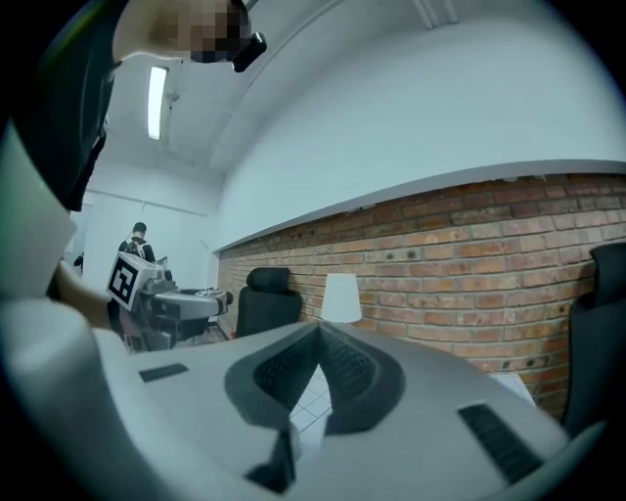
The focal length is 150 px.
<question>Could you estimate how far the surface at (255, 315) is from the camera?
Options: 277.7 centimeters | 91.6 centimeters | 132.6 centimeters | 191.9 centimeters</question>
<answer>91.6 centimeters</answer>
<question>For this image, determine the depth of the surface at (385, 316).
Options: 289.8 centimeters | 53.7 centimeters | 165.3 centimeters | 94.2 centimeters</question>
<answer>53.7 centimeters</answer>
<question>The surface at (247, 325) from the surface at (350, 254), distance?
Options: 159.7 centimeters | 84.4 centimeters</question>
<answer>84.4 centimeters</answer>
<question>Looking at this photo, is the surface at (247, 325) farther from the camera than the surface at (412, 234)?
Options: No | Yes</question>
<answer>Yes</answer>
<question>From where this photo was taken, how far away is the surface at (336, 236)?
Options: 44.9 centimeters | 78.0 centimeters | 135.6 centimeters</question>
<answer>78.0 centimeters</answer>
<question>depth of the surface at (191, 225)
Options: 405.8 centimeters | 264.4 centimeters | 172.3 centimeters | 112.3 centimeters</question>
<answer>264.4 centimeters</answer>
<question>how far away is the surface at (350, 254) from the camera in this shot
Options: 70.5 centimeters | 33.8 centimeters</question>
<answer>70.5 centimeters</answer>
